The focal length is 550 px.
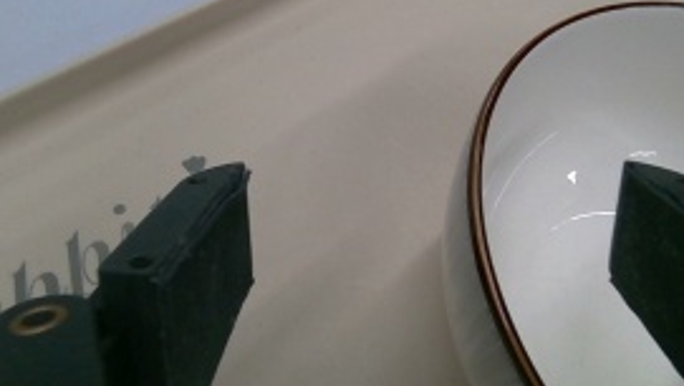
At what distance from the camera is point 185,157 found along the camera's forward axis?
15.8cm

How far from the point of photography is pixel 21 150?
15.3 cm

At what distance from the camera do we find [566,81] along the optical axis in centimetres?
12.2

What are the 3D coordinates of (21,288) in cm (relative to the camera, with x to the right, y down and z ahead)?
(-7.7, 2.3, 13.8)

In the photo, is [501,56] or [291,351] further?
[501,56]

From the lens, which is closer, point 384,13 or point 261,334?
point 261,334

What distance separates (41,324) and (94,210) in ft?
0.292

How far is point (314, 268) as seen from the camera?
0.148 m

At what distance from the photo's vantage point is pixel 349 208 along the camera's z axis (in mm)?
157

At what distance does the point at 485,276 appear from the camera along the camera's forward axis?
84 millimetres

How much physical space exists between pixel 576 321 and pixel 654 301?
0.214 feet

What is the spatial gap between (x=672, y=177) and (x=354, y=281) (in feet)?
0.271

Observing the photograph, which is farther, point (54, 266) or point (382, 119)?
point (382, 119)

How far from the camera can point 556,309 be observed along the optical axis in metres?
0.150

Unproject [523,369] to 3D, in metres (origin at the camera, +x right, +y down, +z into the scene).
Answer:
(0.026, 0.025, 0.078)

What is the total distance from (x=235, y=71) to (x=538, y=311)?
0.115 metres

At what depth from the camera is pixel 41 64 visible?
0.169m
